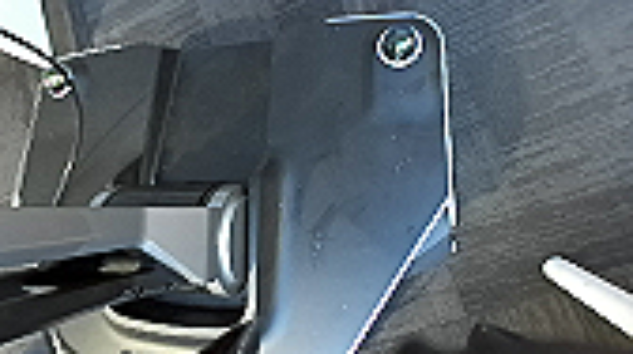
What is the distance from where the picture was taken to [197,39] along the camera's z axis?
80.5 centimetres

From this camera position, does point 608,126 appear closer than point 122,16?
Yes

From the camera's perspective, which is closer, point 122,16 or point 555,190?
point 555,190

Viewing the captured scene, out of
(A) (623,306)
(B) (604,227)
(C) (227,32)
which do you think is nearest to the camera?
(A) (623,306)

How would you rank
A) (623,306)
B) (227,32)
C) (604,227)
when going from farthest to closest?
(227,32) > (604,227) > (623,306)

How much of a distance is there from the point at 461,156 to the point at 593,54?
0.988ft

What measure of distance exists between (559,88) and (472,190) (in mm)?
249

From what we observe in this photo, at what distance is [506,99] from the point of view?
2.091 ft

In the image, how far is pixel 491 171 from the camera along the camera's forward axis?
634 mm

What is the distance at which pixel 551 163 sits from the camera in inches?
24.11

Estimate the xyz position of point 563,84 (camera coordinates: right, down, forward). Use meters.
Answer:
(0.484, -0.181, 0.618)

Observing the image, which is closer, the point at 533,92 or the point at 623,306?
the point at 623,306

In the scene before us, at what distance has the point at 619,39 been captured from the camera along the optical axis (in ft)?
1.98

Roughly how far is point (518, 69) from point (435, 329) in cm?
53.2

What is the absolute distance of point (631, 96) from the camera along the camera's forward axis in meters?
0.59

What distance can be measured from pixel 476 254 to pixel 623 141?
329mm

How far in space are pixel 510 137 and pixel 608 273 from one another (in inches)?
11.50

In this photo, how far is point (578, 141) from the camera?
0.61 meters

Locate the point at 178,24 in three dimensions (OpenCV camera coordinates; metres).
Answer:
(-0.321, -0.389, 0.817)

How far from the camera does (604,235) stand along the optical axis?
58.6 centimetres

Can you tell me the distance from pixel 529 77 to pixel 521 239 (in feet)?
1.02

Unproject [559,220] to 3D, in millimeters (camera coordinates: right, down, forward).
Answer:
(465, 75, 603)

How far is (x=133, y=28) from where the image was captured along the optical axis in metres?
0.85
